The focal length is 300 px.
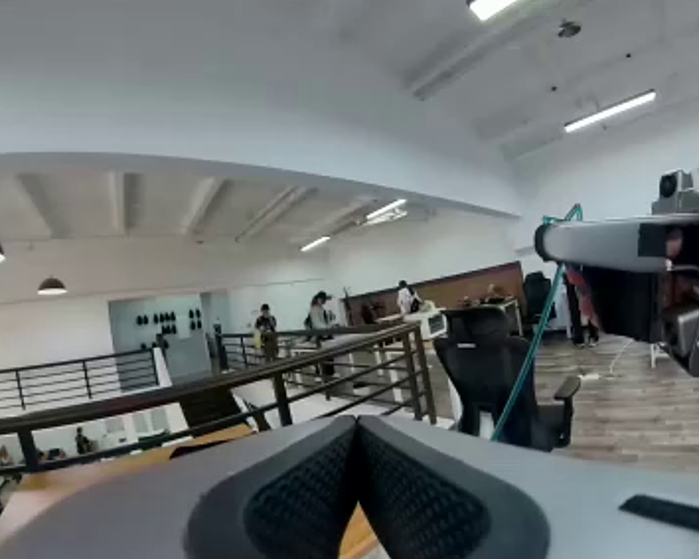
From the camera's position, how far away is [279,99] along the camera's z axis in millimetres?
1826

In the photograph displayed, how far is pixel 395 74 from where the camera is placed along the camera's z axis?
9.229ft

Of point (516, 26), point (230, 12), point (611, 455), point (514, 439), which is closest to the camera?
point (514, 439)

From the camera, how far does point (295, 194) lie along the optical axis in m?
5.040

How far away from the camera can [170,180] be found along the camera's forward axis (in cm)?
425.0

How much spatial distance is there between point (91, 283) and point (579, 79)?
8794 mm

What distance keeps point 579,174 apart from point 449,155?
100.09 inches

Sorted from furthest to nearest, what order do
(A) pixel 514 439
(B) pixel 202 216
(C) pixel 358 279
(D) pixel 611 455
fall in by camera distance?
1. (C) pixel 358 279
2. (B) pixel 202 216
3. (D) pixel 611 455
4. (A) pixel 514 439

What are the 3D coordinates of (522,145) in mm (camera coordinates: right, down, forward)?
(2841, -2209, 4213)

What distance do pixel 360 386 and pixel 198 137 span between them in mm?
2817

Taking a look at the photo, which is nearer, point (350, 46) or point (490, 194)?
point (350, 46)

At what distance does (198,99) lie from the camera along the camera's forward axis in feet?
4.800

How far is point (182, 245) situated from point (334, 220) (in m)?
3.489

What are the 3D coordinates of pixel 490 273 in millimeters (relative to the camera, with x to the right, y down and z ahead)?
(2587, -100, 5137)

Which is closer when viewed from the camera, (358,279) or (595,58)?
(595,58)

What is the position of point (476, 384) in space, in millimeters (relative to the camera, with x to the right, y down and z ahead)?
(581, 485, 1264)

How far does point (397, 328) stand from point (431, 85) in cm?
262.1

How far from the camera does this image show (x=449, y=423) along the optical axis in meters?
2.255

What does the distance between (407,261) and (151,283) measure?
5480 mm

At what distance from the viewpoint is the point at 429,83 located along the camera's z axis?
281.5cm

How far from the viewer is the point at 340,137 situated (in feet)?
6.950

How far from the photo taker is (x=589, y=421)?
1790mm

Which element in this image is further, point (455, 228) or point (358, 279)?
point (358, 279)
